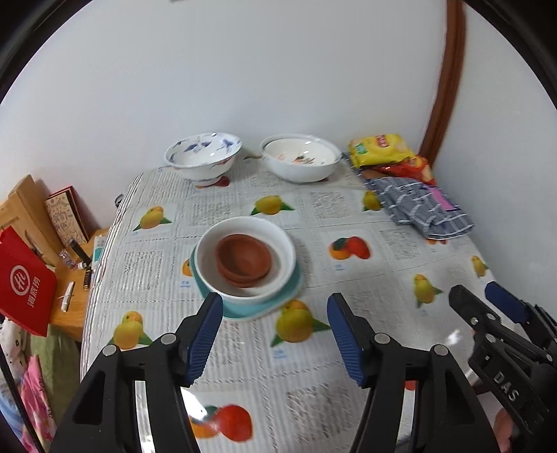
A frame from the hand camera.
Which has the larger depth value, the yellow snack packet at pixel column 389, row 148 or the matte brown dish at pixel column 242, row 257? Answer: The yellow snack packet.
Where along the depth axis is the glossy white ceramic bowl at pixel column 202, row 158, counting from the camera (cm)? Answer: 50.0 centimetres.
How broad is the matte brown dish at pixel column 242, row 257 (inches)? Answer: 2.7 inches.
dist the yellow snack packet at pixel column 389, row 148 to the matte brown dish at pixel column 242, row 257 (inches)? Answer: 19.6 inches.
